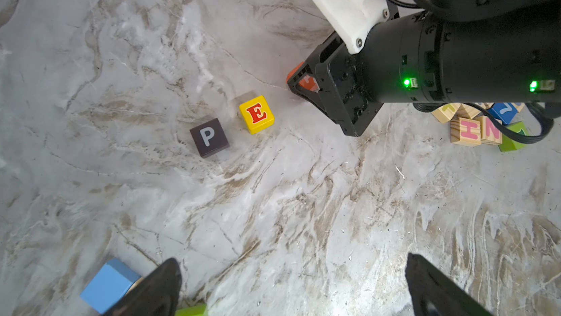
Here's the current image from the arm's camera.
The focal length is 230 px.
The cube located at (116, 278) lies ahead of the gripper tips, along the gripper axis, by 6.2 centimeters.
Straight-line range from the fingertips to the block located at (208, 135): 17.1 centimeters.
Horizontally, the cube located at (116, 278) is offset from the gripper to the left.
